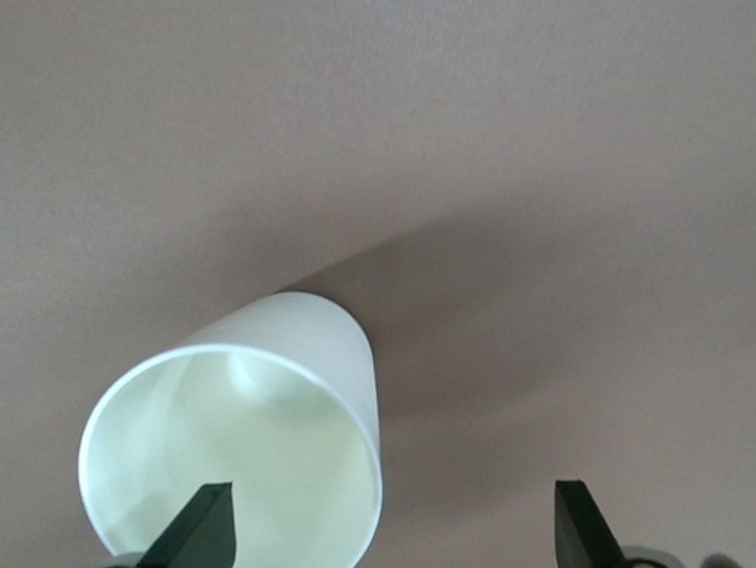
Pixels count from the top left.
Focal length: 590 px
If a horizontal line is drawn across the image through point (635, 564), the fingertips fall above it.
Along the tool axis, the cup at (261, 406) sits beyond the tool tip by 6.0 cm.
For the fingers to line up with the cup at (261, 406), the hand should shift 5.3 cm left.
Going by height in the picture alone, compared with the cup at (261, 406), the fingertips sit lower.
